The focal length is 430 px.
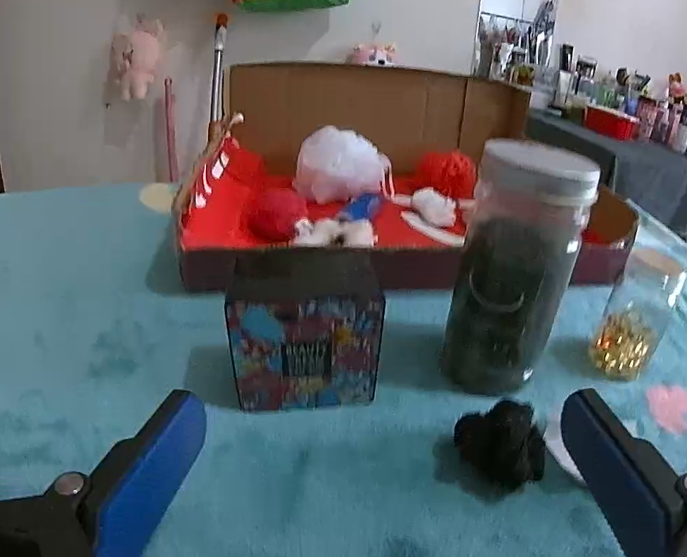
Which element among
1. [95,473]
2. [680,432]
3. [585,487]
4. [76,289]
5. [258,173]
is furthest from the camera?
[258,173]

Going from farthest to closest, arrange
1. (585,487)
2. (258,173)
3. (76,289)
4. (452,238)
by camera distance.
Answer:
(258,173)
(452,238)
(76,289)
(585,487)

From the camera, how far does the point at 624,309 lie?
0.220 meters

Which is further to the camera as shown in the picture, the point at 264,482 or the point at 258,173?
the point at 258,173

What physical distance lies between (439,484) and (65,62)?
1.602 m

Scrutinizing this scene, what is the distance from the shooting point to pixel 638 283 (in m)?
0.207

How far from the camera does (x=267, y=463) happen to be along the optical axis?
17.8 cm

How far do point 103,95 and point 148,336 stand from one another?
1.345 m

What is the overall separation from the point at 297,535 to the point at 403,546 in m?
0.041

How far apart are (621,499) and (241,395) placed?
16.9 cm

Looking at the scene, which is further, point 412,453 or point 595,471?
point 412,453

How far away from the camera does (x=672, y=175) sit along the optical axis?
30.88 inches

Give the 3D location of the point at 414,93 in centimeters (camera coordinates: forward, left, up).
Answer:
(47.4, -8.1, 22.1)

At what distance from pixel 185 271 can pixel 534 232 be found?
0.707 feet

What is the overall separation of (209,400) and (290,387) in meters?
0.045

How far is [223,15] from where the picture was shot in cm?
110.9

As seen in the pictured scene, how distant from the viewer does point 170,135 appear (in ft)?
4.091

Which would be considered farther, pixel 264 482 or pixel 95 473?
pixel 264 482

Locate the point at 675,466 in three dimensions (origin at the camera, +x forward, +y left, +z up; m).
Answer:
(0.163, -0.174, -0.103)

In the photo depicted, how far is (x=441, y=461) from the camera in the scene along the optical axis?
0.599 ft

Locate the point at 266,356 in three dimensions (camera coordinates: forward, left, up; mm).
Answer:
(188, 34, -35)

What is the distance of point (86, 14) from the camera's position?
1.042 meters

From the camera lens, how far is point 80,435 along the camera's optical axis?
0.576 ft
